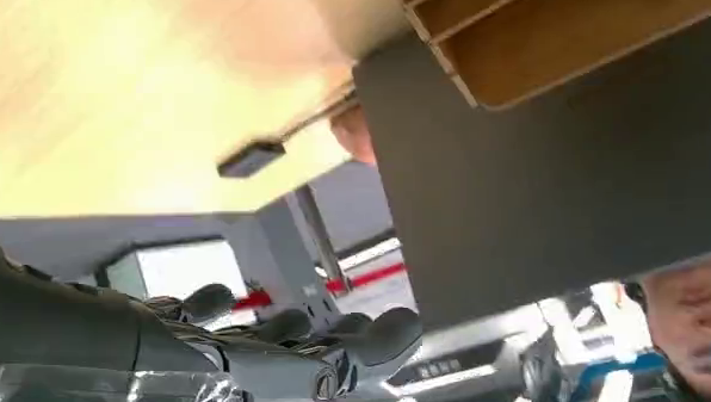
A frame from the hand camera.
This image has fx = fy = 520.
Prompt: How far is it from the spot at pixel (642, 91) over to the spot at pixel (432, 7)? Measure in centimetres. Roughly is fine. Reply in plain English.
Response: Roughly 19 cm.

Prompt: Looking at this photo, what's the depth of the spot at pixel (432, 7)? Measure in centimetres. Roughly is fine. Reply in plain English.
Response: 24 cm, roughly.

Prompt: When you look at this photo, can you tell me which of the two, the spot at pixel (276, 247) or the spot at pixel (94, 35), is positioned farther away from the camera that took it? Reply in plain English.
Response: The spot at pixel (276, 247) is further.

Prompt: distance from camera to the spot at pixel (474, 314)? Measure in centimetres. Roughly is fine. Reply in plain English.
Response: The camera is 37 cm from the spot at pixel (474, 314).

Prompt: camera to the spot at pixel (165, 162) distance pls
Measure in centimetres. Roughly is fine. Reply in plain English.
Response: Its depth is about 51 cm.

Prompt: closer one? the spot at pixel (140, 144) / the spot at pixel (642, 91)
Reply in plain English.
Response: That would be the spot at pixel (642, 91).

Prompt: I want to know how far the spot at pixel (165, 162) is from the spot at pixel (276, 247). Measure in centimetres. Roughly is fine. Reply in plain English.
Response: Roughly 118 cm in a straight line.

